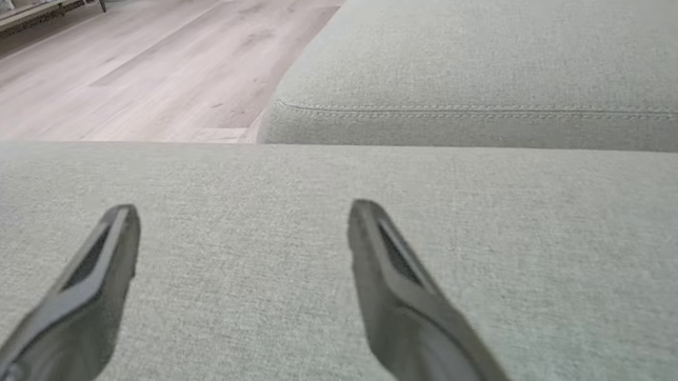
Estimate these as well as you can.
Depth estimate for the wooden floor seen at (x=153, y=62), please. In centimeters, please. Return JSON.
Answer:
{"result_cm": 184.2}
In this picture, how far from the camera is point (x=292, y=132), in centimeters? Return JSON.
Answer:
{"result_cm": 52.9}
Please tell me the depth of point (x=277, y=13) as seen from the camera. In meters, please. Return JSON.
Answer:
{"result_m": 2.271}
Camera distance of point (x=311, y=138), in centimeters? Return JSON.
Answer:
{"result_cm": 51.9}
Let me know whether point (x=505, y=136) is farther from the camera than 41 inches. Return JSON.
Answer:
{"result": false}
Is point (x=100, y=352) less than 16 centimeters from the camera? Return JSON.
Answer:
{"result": true}
